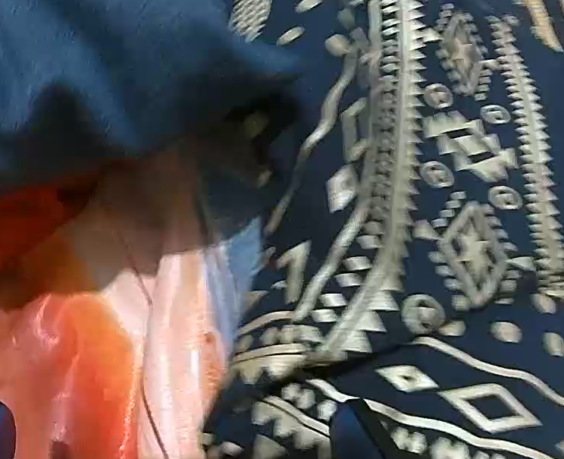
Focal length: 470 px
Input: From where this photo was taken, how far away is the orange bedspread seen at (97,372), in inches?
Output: 6.2 inches
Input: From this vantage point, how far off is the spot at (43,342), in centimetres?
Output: 16.2 centimetres
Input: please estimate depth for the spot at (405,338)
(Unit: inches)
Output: 4.9 inches
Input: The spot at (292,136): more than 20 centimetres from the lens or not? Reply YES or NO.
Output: NO
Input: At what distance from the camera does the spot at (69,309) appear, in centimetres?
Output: 17.1 centimetres
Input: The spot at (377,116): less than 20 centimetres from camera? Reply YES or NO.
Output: YES
